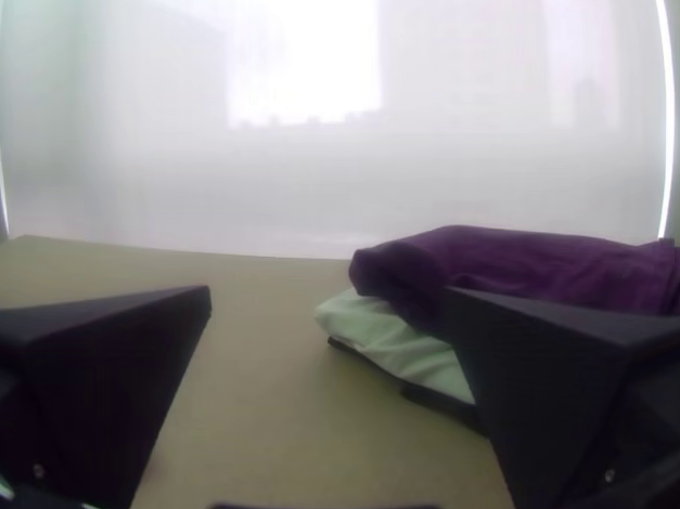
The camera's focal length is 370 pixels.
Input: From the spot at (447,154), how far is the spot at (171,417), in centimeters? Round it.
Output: 57 centimeters
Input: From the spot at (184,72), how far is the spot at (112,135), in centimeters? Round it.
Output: 25 centimeters
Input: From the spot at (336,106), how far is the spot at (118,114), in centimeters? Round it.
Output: 51 centimeters
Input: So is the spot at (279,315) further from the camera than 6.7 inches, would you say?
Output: Yes
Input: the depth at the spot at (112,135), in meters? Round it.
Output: 0.71 meters
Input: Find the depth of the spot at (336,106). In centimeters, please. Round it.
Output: 62 centimeters
